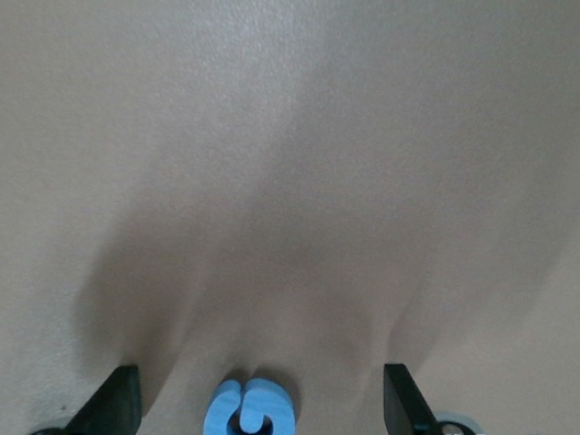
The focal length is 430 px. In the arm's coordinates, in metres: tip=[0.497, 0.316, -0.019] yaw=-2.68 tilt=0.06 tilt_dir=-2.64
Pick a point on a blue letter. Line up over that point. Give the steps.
Blue letter: at (249, 425)
Going straight down, the gripper lands at: (261, 373)
Gap right in the picture ≈ -0.004 m
Gap up in the picture ≈ -0.009 m
Picture right, in the arm's axes = (cos(yaw), sin(yaw)) = (cos(-2.68), sin(-2.68)) = (-0.895, -0.445)
Picture up, in the arm's axes = (-sin(yaw), cos(yaw)) = (0.445, -0.895)
Move = gap right × picture right + gap up × picture up = -0.004 × (-0.895, -0.445) + (-0.009) × (0.445, -0.895) = (0.000, 0.010) m
Target = tip + move = (0.497, 0.316) + (0.000, 0.010) = (0.497, 0.326) m
Distance to move = √(0.000² + 0.010²) = 0.010 m
Lined up before the move (within 0.02 m)? 0.010 < 0.02, so yes
